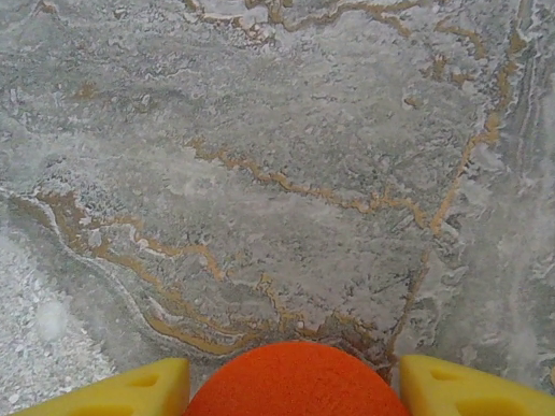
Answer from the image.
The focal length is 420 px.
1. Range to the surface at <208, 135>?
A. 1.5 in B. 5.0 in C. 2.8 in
B. 5.0 in
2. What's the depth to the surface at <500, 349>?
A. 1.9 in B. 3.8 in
B. 3.8 in
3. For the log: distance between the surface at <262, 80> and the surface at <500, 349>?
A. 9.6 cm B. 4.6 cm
A. 9.6 cm
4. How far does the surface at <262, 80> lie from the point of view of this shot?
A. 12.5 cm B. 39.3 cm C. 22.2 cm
A. 12.5 cm
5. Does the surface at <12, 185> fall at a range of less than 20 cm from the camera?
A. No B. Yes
B. Yes
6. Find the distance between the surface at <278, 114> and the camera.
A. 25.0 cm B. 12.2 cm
B. 12.2 cm
